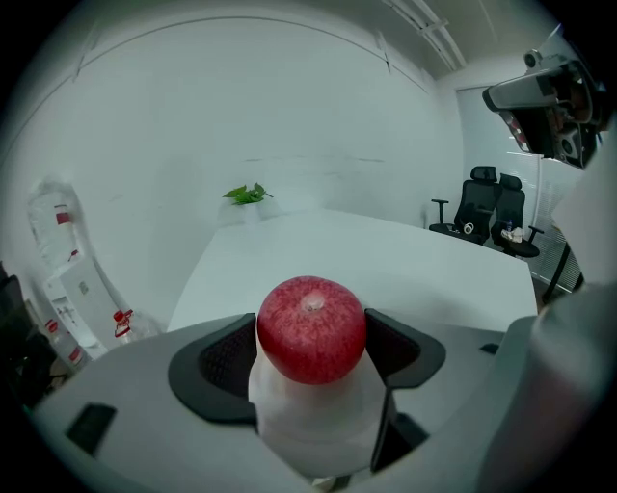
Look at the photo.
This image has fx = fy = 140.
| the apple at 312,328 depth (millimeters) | 64 |
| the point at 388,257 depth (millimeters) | 291 |
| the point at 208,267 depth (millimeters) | 313 |
